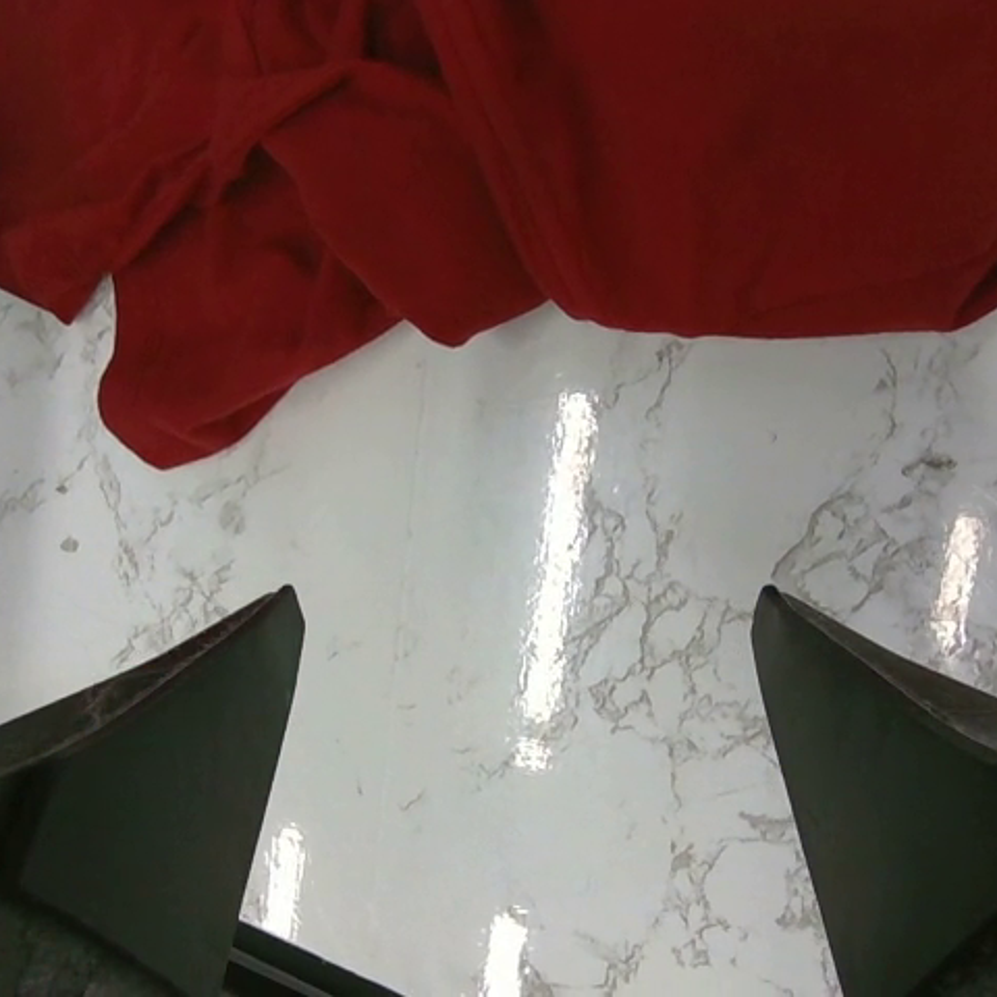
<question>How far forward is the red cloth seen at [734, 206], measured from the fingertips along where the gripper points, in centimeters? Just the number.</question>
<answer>10.8</answer>
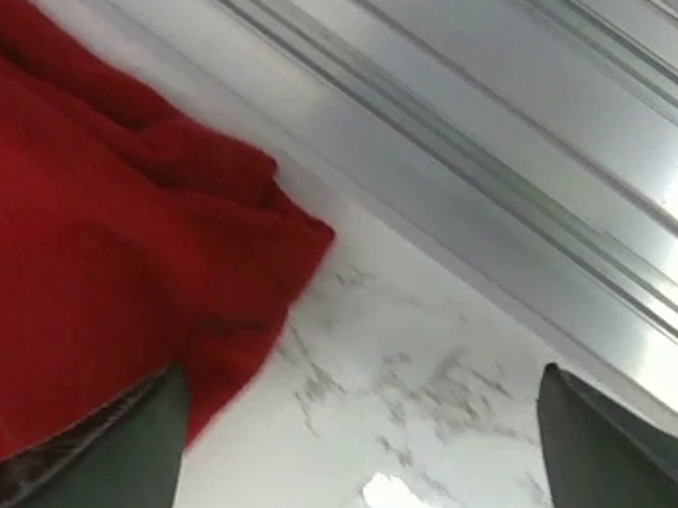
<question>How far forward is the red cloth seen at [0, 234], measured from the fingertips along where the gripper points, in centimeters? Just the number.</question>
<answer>3.5</answer>
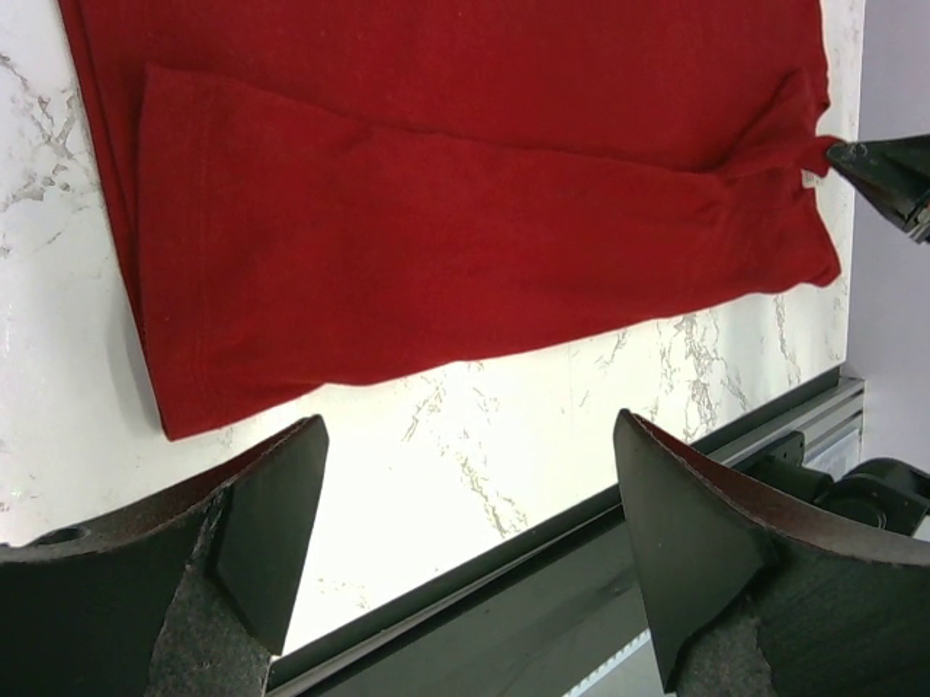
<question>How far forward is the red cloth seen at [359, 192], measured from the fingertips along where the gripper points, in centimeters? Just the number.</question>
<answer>15.7</answer>
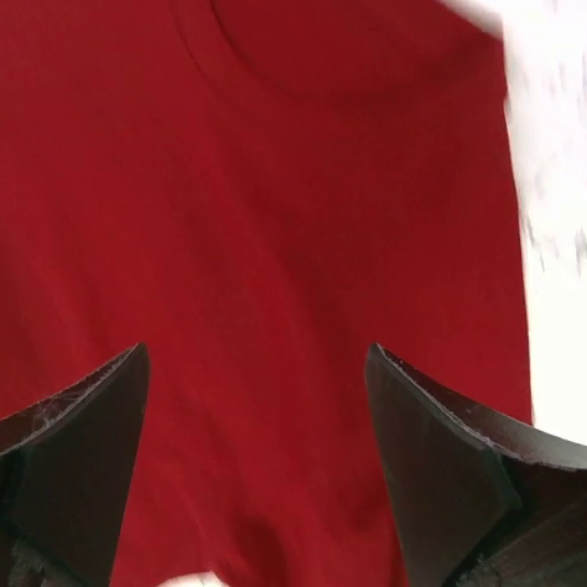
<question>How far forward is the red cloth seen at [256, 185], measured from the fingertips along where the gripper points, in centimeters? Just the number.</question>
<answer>11.1</answer>
